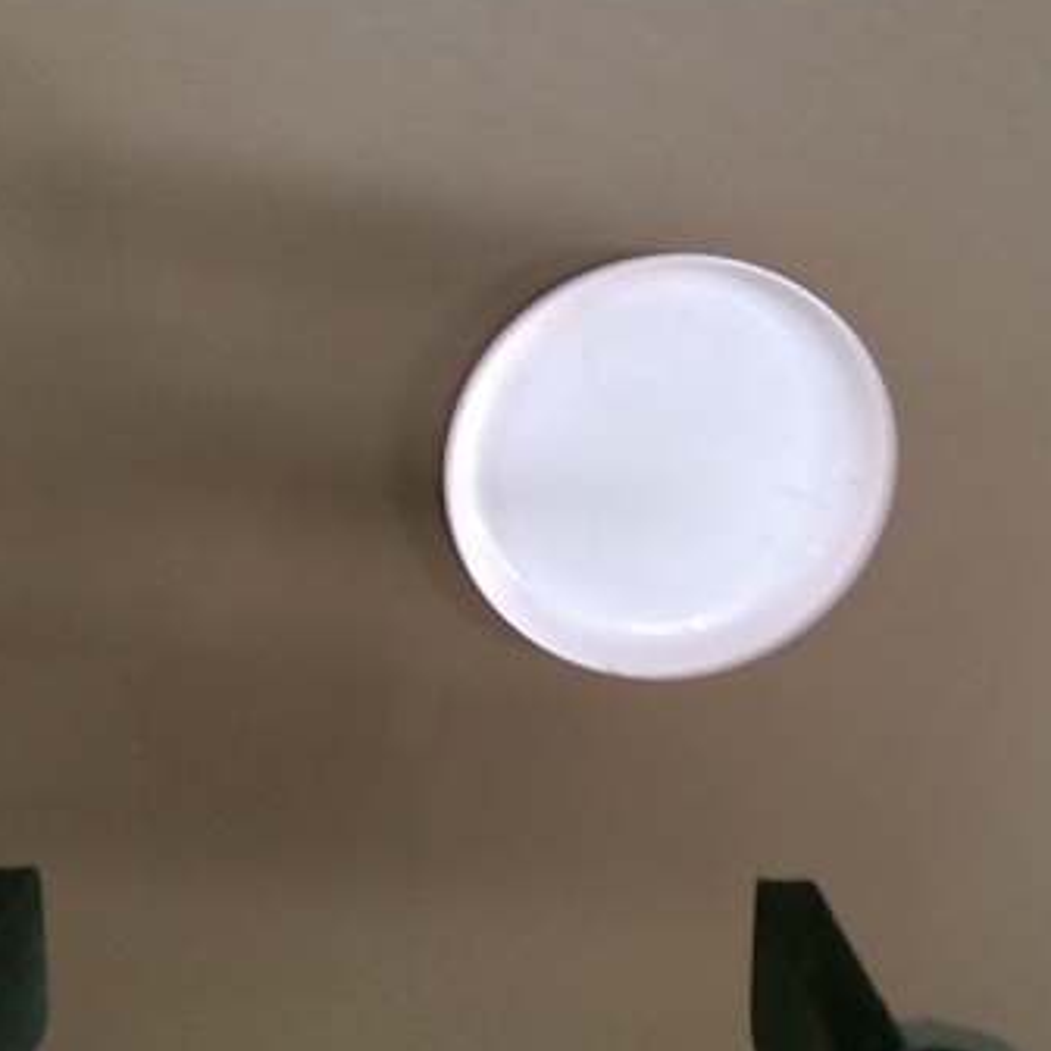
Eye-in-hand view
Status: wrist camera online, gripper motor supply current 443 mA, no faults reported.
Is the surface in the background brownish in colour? Yes, the background surface is brownish.
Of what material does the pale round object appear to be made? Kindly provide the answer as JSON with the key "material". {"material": "plastic"}
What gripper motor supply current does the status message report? The reported gripper motor supply current is 443 mA.
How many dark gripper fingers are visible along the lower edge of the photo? Two gripper fingers
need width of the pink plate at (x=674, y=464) 19 centimetres
